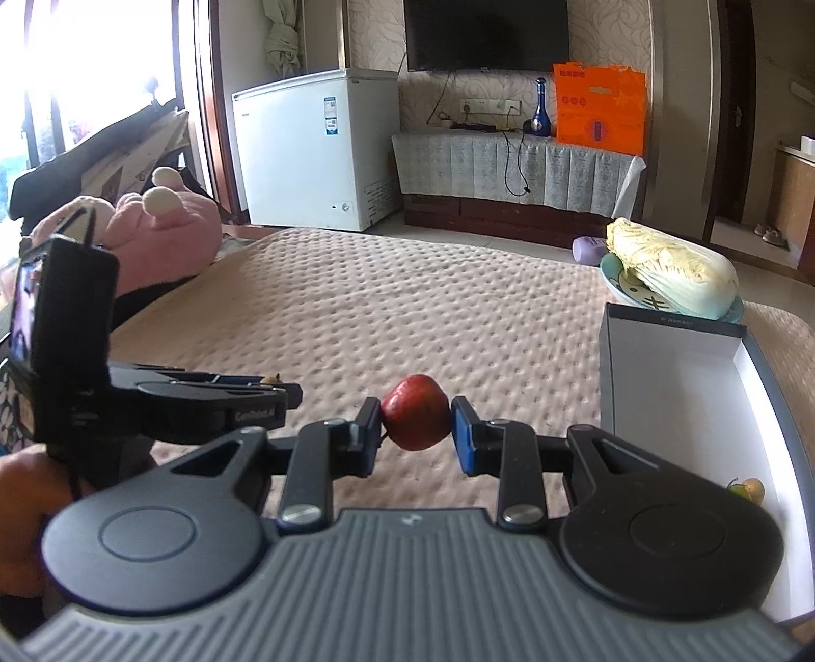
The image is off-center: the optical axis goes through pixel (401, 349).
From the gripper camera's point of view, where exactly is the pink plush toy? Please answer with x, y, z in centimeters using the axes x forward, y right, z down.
(45.3, -36.7, -11.2)

